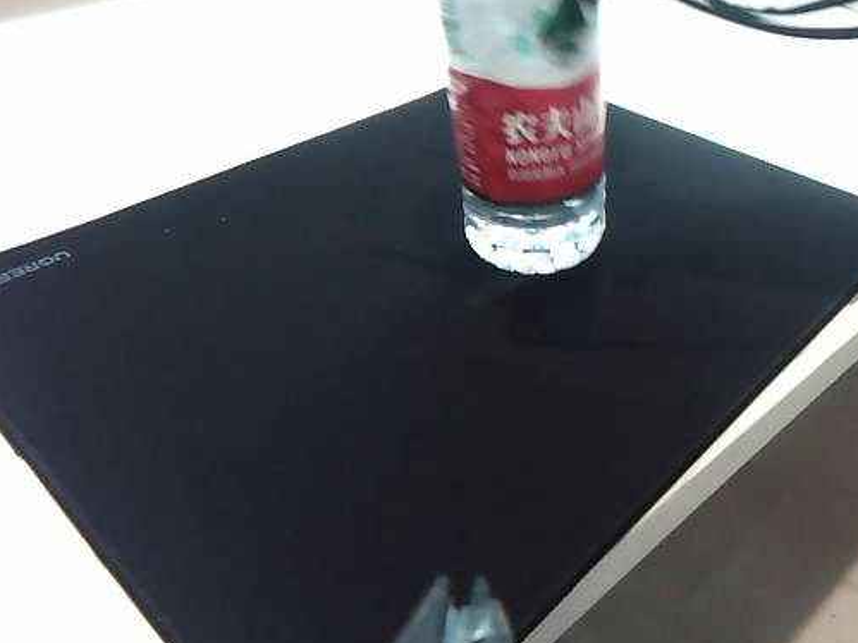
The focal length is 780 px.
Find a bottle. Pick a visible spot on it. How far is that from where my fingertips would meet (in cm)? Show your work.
Where the fingertips would meet: at (457, 610), depth ≈ 9.5 cm
Bottle: at (528, 114), depth ≈ 28.3 cm
Ahead = object depth - fingertip depth = 28.3 - 9.5 = 18.8 cm
Right of the fingertips ≈ 0.7 cm
Down from the fingertips ≈ -10.5 cm
Straight-line distance = sqrt(ahead^2 + right^2 + down^2) = sqrt(18.8^2 + 0.7^2 + (-10.5)^2) = 21.5 cm
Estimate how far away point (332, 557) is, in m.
0.230
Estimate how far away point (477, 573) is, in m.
0.228
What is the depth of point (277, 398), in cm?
28.0
